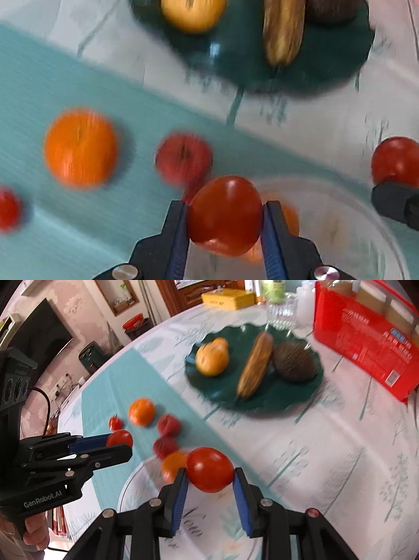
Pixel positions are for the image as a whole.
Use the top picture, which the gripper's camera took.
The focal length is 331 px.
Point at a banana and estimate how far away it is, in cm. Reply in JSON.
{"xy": [283, 1], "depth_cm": 24.3}
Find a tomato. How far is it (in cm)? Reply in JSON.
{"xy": [225, 214], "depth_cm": 11.4}
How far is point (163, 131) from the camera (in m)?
0.222
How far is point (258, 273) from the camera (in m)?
0.193
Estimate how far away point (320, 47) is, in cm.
28.5
